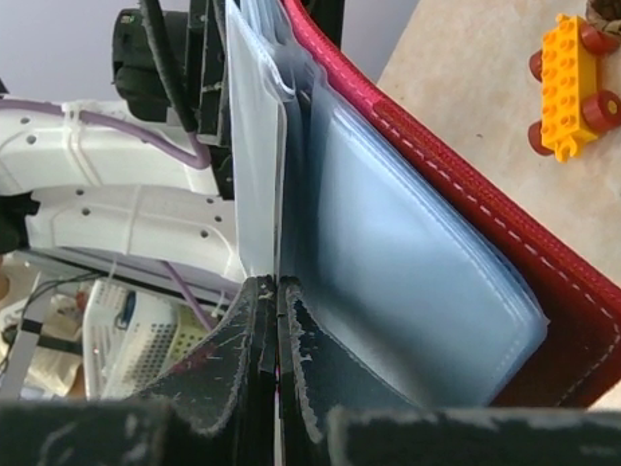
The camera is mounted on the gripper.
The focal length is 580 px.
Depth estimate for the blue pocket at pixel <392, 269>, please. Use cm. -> 11.1 cm.
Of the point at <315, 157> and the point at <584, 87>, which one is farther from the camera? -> The point at <584, 87>.
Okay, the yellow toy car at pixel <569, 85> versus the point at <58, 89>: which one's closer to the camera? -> The yellow toy car at pixel <569, 85>.
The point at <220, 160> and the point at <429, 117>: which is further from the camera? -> The point at <429, 117>.
